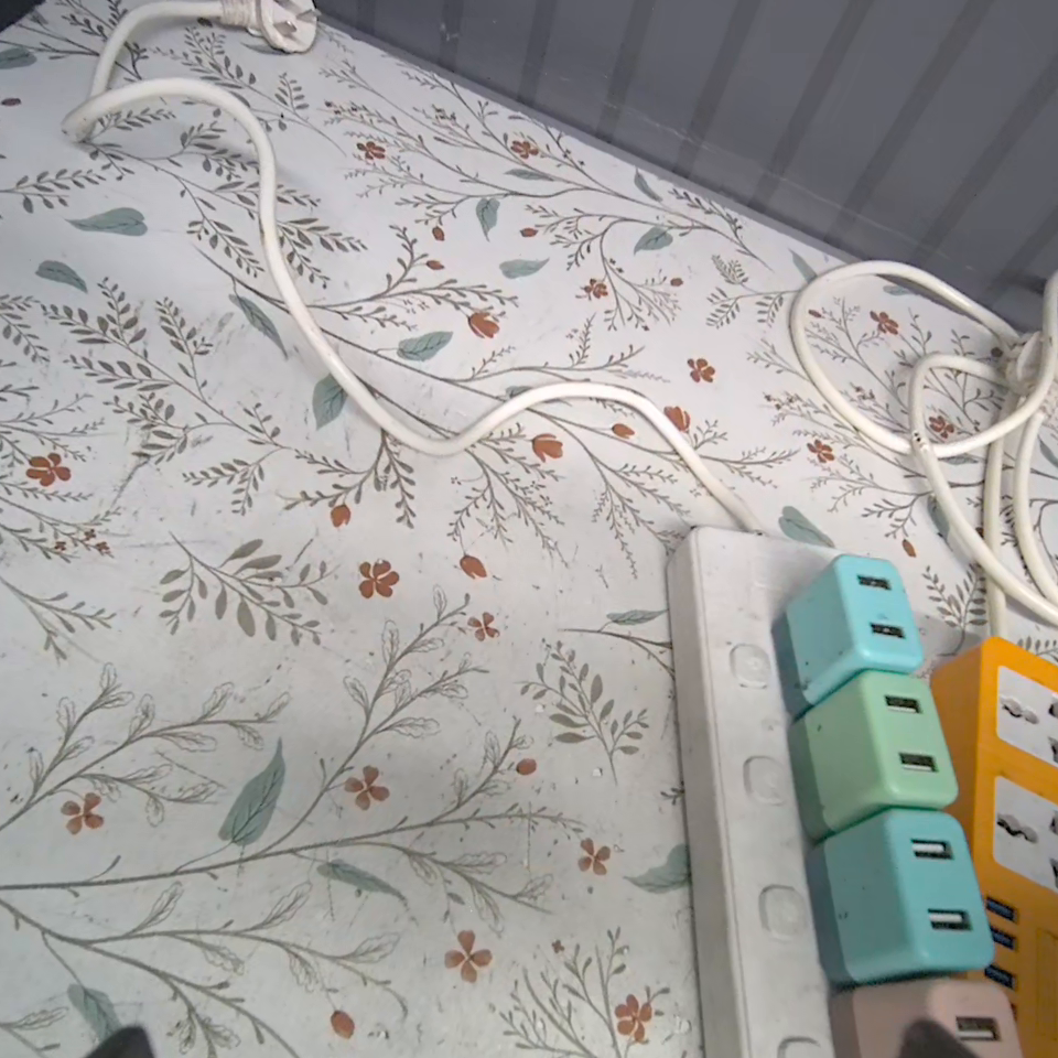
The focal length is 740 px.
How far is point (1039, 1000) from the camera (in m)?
0.249
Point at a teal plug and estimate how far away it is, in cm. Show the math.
Position in the image: (894, 880)
Edges: (813, 906), (978, 883)
Size in pixels = sqrt((978 - 813)^2 + (906 - 883)^2) = 167 px
True size: about 4.7 cm
Depth = focal length * true size / size in pixels = 740 * 4.7 / 167 = 20.8 cm
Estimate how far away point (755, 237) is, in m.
0.458
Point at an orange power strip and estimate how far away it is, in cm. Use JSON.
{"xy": [1004, 695], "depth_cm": 30.3}
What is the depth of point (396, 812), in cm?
25.5
